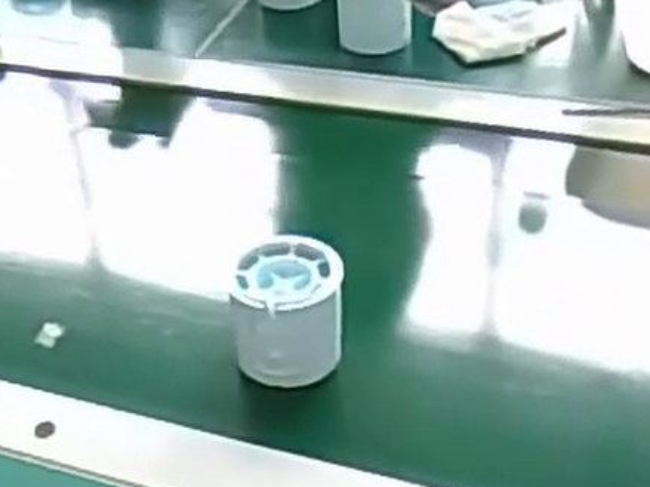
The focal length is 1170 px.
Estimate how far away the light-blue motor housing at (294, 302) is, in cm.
55.8
